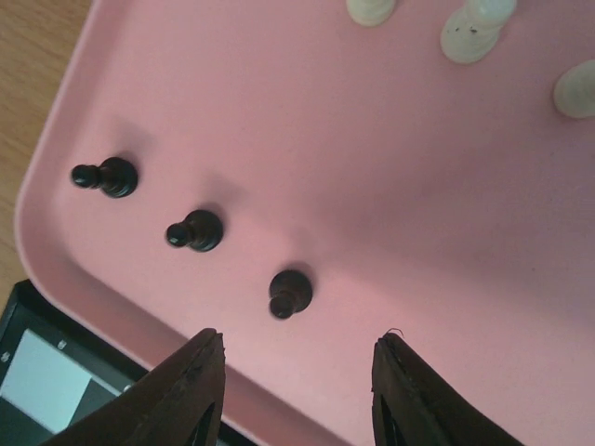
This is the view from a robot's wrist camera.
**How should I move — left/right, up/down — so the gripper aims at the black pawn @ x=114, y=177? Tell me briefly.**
Roughly 3 inches left and 1 inch up.

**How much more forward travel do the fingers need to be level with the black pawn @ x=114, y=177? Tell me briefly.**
Around 2 inches to go.

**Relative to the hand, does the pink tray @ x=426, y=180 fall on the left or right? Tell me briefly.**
Right, judging by the image.

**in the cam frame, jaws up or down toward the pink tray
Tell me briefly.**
Needs to go up.

